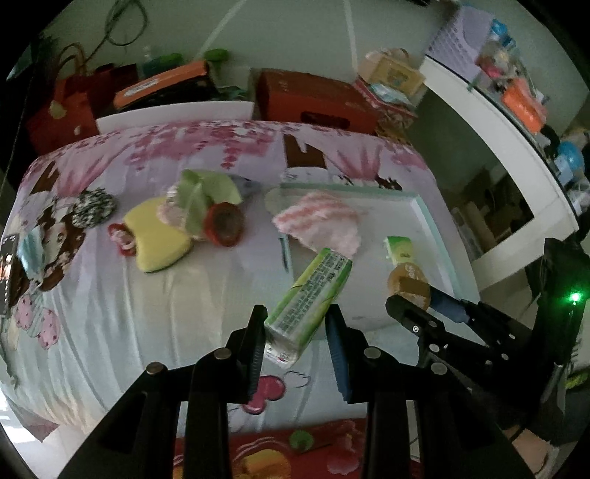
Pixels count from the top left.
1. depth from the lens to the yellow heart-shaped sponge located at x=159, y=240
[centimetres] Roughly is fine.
Estimated at 24 centimetres.
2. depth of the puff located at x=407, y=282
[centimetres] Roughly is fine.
Estimated at 17 centimetres.
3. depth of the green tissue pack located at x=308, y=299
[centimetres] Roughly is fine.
Estimated at 11 centimetres.
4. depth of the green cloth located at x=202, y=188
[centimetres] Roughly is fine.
Estimated at 28 centimetres.
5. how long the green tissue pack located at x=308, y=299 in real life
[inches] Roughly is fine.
Roughly 3 inches.
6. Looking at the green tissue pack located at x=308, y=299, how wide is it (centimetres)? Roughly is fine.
Just about 2 centimetres.
